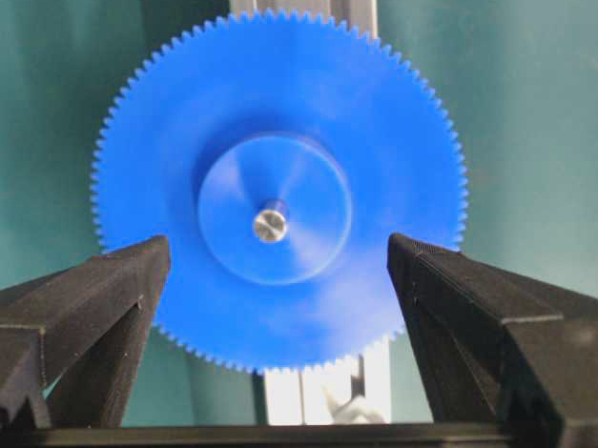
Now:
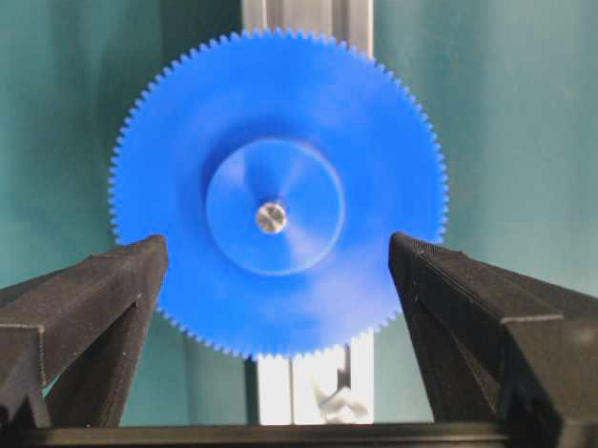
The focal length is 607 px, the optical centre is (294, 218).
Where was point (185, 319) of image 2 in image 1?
[183, 334]
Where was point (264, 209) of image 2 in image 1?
[262, 216]
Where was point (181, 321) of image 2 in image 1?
[179, 336]
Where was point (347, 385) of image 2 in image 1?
[362, 394]
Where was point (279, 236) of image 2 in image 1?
[280, 244]
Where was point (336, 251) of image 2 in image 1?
[343, 258]
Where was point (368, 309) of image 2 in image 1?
[382, 317]
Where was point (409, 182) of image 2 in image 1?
[423, 177]
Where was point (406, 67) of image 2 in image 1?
[416, 45]
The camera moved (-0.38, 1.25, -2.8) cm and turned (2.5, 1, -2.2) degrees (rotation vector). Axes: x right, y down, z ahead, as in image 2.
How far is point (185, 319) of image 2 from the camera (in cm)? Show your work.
In image 1: (183, 334)
Lens distortion: small
Corrected for the turn = (183, 334) rotated by (-2.5, -1, 2.2) degrees = (166, 358)
Parallax in y = 358 - 319 = 39 px
Pixels from centre = 358 - 218 = 140 px
Depth = (focal length × move down - pixels from centre × move ahead) / parallax = (607 × 1.25 - 140 × (-2.8)) / 39 = (758.75 - (-392)) / 39 = 1150.75 / 39 = 29.5 cm
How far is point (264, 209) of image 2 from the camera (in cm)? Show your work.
In image 1: (262, 216)
Lens distortion: small
Corrected for the turn = (262, 216) rotated by (-2.5, -1, 2.2) degrees = (251, 241)
Parallax in y = 241 - 209 = 32 px
Pixels from centre = 241 - 218 = 23 px
Depth = (focal length × move down - pixels from centre × move ahead) / parallax = (607 × 1.25 - 23 × (-2.8)) / 32 = (758.75 - (-64.4)) / 32 = 823.15 / 32 = 25.7 cm
